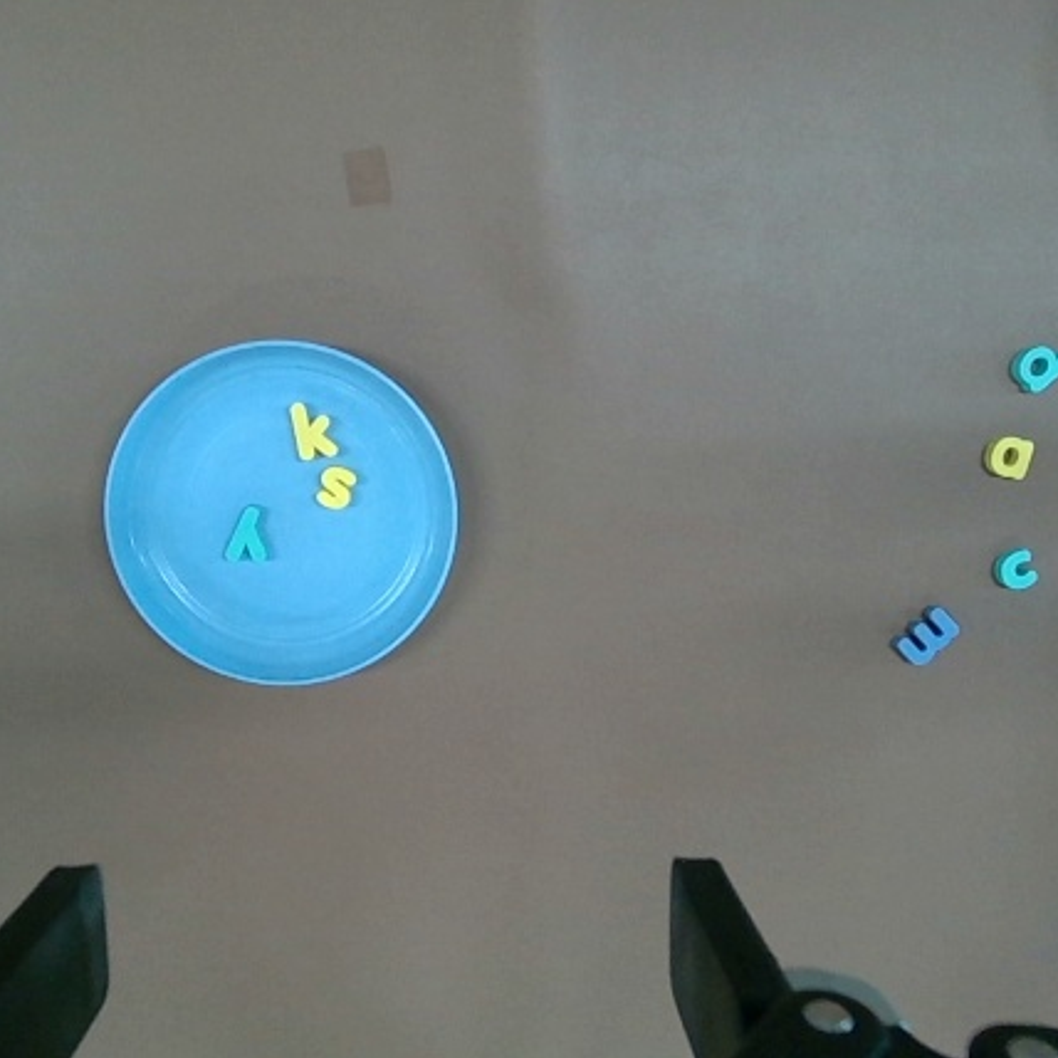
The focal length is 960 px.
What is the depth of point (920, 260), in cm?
56.0
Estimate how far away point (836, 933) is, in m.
0.638
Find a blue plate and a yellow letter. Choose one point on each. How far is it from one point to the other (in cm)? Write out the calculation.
Blue plate: at (283, 557), depth: about 56.3 cm
Yellow letter: at (337, 480), depth: about 55.5 cm
Gap in the image plane: about 5.5 cm
Depth gap = 56.3 - 55.5 = 0.8 cm
Straight-line distance = sqrt(gap in the image plane^2 + depth gap^2) = sqrt(5.5^2 + 0.8^2) = 5.6 cm
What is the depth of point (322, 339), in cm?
54.8
